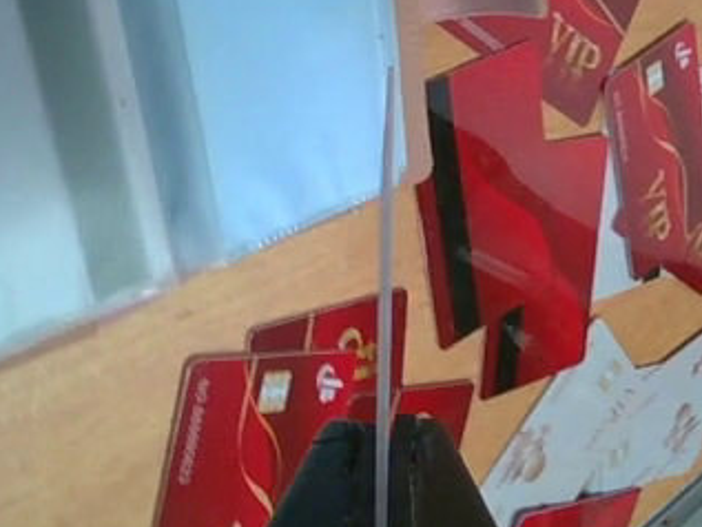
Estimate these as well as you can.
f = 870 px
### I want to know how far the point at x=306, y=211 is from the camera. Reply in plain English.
The point at x=306, y=211 has a depth from the camera of 20.7 cm.

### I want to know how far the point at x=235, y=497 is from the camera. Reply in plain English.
The point at x=235, y=497 has a depth from the camera of 23.6 cm.

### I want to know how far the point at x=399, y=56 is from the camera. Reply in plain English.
The point at x=399, y=56 has a depth from the camera of 21.7 cm.

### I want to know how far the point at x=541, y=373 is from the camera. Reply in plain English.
The point at x=541, y=373 has a depth from the camera of 30.8 cm.

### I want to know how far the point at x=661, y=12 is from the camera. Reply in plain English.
The point at x=661, y=12 has a depth from the camera of 29.1 cm.

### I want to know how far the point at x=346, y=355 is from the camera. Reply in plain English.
The point at x=346, y=355 has a depth from the camera of 24.6 cm.

